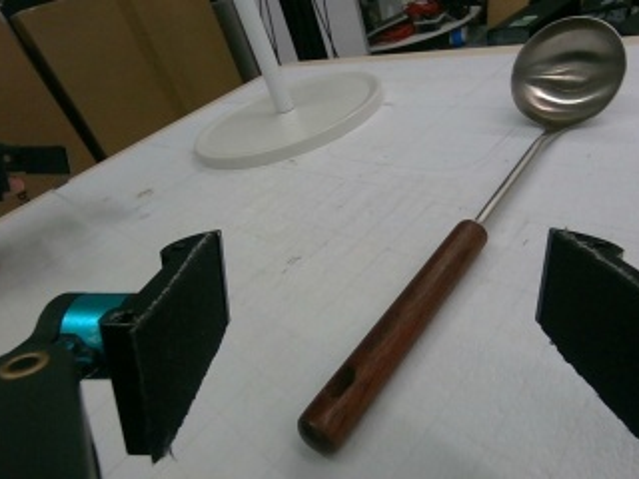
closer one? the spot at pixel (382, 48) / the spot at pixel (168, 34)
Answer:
the spot at pixel (168, 34)
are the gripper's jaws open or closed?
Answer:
they're wide open
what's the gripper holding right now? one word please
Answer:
nothing
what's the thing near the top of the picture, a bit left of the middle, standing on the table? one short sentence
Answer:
it's a flat, round white base with a white pole coming up from it.
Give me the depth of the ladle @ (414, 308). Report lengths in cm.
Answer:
17.9 cm
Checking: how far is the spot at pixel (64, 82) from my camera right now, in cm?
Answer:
176.2 cm
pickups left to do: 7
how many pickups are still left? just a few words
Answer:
7 pickups left
